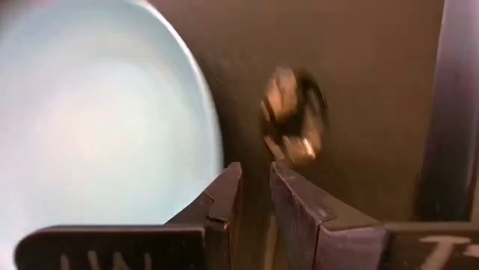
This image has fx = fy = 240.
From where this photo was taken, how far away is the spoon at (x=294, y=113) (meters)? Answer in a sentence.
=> Along the camera's viewing axis, the spoon at (x=294, y=113) is 0.163 m out.
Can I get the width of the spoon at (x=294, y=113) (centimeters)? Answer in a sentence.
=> The estimated width of the spoon at (x=294, y=113) is 4.4 cm.
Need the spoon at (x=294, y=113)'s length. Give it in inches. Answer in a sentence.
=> The true length of the spoon at (x=294, y=113), not its pixel size, is 2.6 in.
